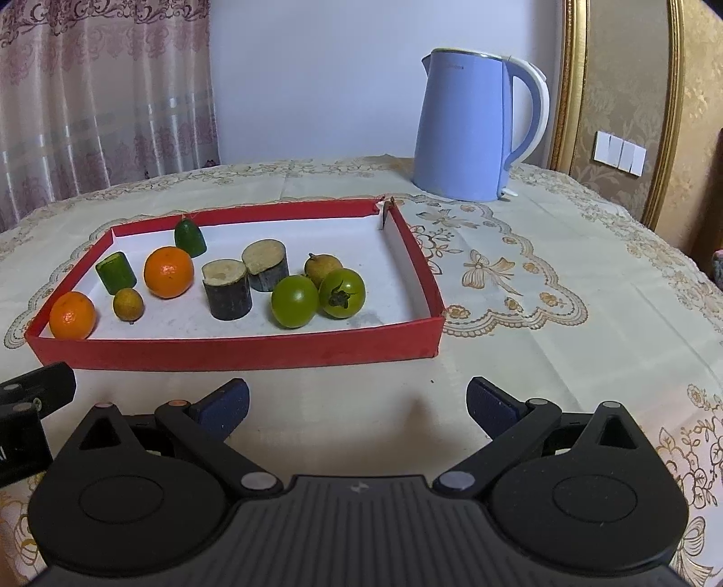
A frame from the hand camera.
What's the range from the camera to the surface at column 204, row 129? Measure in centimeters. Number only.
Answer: 112.8
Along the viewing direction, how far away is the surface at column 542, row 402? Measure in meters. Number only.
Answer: 0.084
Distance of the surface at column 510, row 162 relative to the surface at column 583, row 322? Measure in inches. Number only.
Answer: 11.4
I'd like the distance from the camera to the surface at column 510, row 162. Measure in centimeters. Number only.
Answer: 43.0
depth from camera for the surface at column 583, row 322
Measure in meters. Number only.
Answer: 0.244
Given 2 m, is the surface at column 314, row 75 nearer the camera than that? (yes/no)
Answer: Yes
